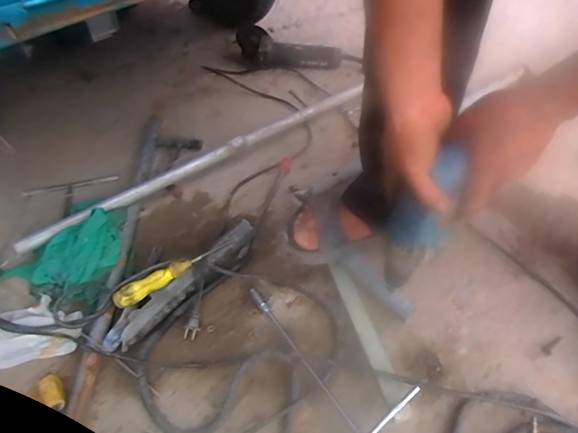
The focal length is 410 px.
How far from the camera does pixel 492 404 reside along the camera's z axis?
0.542 meters

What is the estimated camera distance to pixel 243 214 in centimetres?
80.2

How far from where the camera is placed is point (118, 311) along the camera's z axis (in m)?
0.664

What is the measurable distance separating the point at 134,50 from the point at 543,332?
1.217 m

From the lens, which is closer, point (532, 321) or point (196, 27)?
point (532, 321)

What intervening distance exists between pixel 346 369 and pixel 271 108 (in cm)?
67.7

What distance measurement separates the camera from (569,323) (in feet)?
2.015

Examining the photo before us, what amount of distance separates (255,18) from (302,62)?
232mm

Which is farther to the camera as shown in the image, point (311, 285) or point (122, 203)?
point (122, 203)

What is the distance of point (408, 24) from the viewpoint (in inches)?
14.17

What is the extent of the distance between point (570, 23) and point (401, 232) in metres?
1.526

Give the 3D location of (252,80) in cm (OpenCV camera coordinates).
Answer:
(-9.8, -36.9, 112.9)

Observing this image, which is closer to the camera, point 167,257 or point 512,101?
point 512,101

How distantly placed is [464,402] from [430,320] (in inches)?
5.15

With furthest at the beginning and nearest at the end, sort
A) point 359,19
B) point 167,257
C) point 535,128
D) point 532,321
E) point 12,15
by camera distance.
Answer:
point 359,19 → point 167,257 → point 532,321 → point 12,15 → point 535,128

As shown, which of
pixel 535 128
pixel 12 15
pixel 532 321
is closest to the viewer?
pixel 535 128

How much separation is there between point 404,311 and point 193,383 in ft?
1.060

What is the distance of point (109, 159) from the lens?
37.17 inches

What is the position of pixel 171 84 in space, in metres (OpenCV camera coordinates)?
(-0.315, -0.356, 1.145)

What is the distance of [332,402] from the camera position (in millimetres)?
560

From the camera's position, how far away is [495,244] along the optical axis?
28.52 inches

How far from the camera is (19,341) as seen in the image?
657 millimetres

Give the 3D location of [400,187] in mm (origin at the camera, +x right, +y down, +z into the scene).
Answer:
(124, -32, 449)
